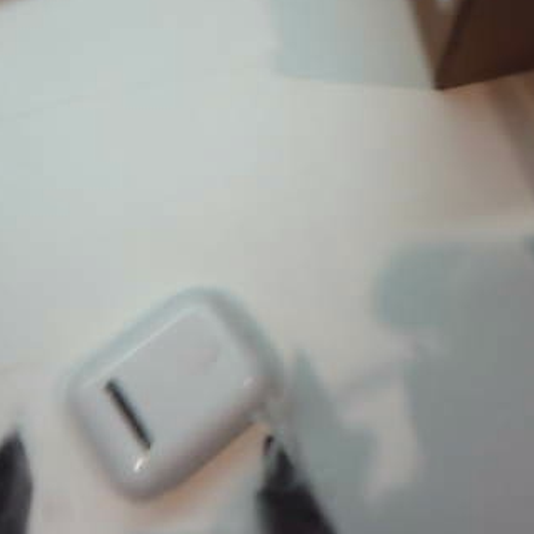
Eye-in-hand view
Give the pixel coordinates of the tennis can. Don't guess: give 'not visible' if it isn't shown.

not visible

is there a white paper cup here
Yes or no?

No.

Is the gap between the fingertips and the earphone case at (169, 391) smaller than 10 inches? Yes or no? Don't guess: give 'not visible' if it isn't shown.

Yes.

